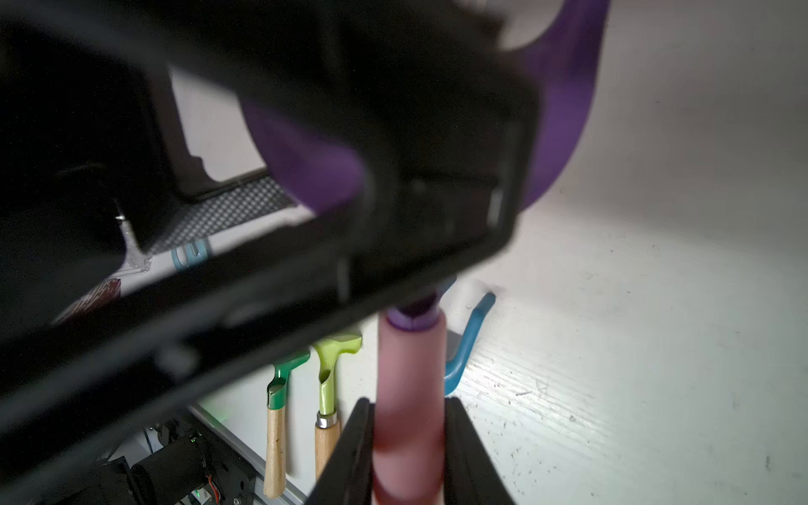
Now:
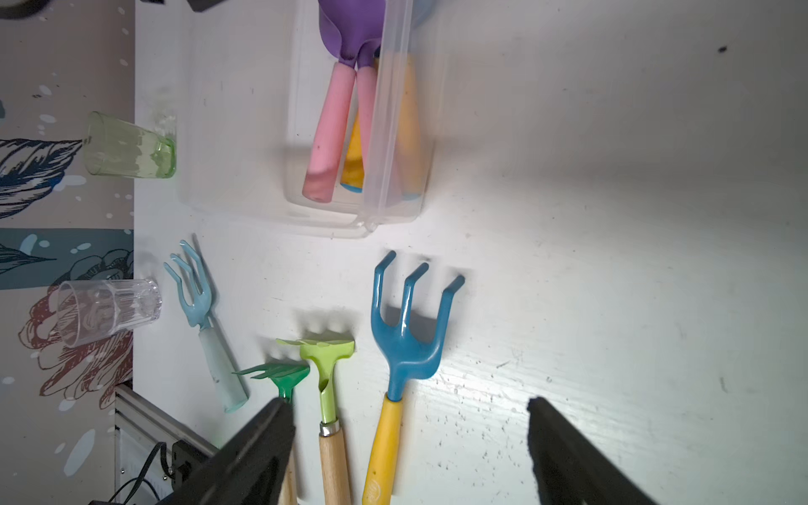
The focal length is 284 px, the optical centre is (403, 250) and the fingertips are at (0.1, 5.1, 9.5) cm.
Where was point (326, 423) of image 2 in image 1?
[324, 415]
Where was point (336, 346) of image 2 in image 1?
[341, 340]
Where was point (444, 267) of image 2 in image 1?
[473, 281]
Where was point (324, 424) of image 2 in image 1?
[321, 415]
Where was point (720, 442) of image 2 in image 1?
out of view
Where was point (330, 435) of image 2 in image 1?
[327, 428]
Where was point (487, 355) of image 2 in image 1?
[508, 381]
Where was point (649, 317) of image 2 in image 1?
[700, 379]
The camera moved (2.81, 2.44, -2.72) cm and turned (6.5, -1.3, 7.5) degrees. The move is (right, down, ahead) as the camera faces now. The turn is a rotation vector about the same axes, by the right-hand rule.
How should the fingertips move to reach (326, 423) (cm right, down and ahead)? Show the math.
Same point in image 1: (324, 415)
Lens distortion: small
Corrected for the turn = (324, 415) rotated by (-6.5, 1.3, -7.5) degrees = (351, 470)
Shift in y = 470 - 423 = 47 px
Pixels from centre = 470 - 250 = 220 px
Depth = (focal length * move down - pixels from centre * move ahead) / shift = (284 * 2.44 - 220 * (-2.72)) / 47 = (692.96 - (-598.4)) / 47 = 1291.36 / 47 = 27.5 cm
Right of the camera ≈ -7.4 cm
Down from the camera ≈ 15.8 cm
Offset = (right, down, depth) - fingertips = (-7.4, 15.8, 27.5) - (0.1, 5.1, 9.5) = (-7.5, 10.7, 18.0) cm
If I closed now, would that point be between the fingertips? no
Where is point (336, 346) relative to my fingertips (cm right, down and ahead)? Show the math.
Same point in image 1: (341, 340)
Lens distortion: small
Corrected for the turn = (341, 340) rotated by (-6.5, 1.3, -7.5) degrees = (360, 384)
Shift in y = 384 - 346 = 38 px
Pixels from centre = 384 - 250 = 134 px
Depth = (focal length * move down - pixels from centre * move ahead) / shift = (284 * 2.44 - 134 * (-2.72)) / 38 = (692.96 - (-364.48)) / 38 = 1057.44 / 38 = 27.8 cm
Right of the camera ≈ -6.6 cm
Down from the camera ≈ 8.9 cm
Offset = (right, down, depth) - fingertips = (-6.6, 8.9, 27.8) - (0.1, 5.1, 9.5) = (-6.7, 3.8, 18.3) cm
If I closed now, would that point be between the fingertips? no
